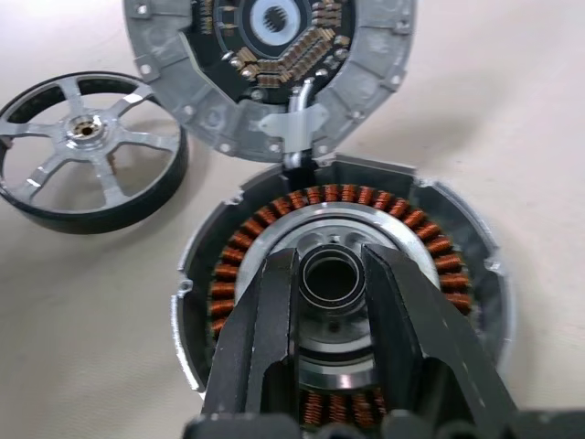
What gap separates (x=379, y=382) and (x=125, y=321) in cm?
10.6

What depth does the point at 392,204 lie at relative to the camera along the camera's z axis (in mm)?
114

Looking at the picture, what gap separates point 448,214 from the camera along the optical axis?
0.109m

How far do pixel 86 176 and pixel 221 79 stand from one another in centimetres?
10.5

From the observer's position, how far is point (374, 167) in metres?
0.124

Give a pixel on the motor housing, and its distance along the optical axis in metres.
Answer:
(343, 303), 0.097 metres

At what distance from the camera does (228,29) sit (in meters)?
0.118

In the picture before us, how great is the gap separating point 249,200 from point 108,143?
0.079 meters

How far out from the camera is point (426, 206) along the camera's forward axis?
0.378 ft

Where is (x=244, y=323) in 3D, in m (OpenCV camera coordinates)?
(-0.008, 0.020, 0.069)

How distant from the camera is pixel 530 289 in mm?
128

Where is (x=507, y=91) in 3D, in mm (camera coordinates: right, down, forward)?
(119, -68, 192)

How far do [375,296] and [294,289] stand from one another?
0.022 m

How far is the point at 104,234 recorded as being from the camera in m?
0.174

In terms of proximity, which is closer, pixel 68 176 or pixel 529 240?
pixel 529 240

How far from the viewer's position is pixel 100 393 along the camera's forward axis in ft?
0.422

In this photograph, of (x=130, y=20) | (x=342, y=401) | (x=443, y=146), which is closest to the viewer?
(x=342, y=401)

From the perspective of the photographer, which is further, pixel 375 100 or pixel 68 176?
pixel 68 176
